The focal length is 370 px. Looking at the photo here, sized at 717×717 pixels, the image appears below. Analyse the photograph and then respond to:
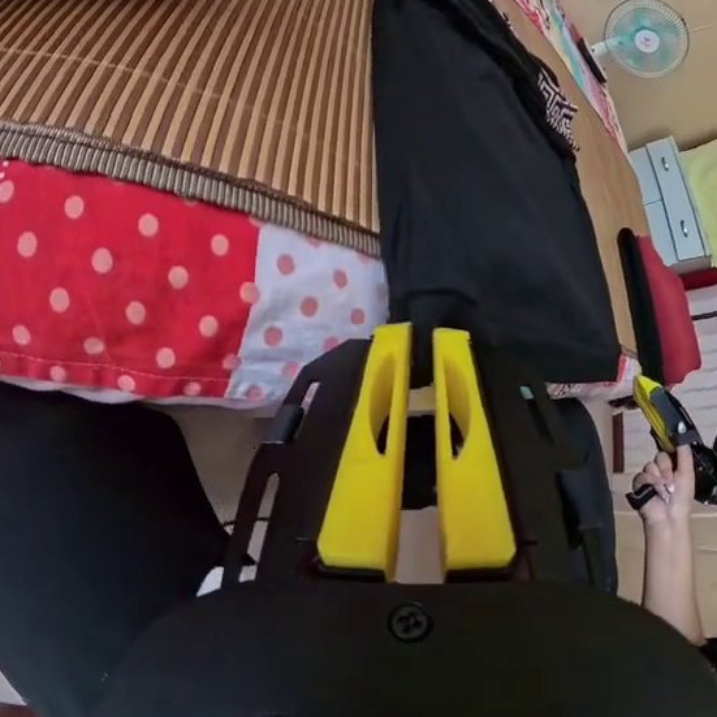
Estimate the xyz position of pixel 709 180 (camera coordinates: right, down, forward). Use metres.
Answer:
(2.246, -1.169, 1.478)

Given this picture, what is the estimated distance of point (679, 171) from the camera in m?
1.553

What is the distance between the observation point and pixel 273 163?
0.172 metres

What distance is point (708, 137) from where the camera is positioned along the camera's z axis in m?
1.457

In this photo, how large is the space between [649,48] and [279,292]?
1.913 m

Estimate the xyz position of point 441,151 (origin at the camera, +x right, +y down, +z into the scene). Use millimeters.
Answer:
(60, -162, 255)

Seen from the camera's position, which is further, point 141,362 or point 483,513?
point 141,362

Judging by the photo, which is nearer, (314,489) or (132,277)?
(314,489)

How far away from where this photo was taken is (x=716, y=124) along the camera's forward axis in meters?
1.330

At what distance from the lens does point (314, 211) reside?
18.2 cm

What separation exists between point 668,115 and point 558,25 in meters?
1.359

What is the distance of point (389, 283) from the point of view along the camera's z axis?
209mm

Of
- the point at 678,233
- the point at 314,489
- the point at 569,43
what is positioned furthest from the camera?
the point at 678,233

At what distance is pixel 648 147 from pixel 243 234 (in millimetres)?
2810

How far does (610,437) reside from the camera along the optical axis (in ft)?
8.760

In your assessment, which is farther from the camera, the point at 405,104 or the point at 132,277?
the point at 405,104

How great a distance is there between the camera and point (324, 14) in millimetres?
203

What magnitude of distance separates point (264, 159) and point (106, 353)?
117 millimetres

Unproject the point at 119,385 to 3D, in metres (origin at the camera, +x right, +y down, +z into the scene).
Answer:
(-0.113, 0.014, 0.155)

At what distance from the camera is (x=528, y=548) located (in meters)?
0.059

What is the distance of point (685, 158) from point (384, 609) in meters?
2.993

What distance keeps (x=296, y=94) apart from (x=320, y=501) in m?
0.216

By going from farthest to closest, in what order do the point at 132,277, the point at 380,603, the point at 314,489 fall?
1. the point at 132,277
2. the point at 314,489
3. the point at 380,603
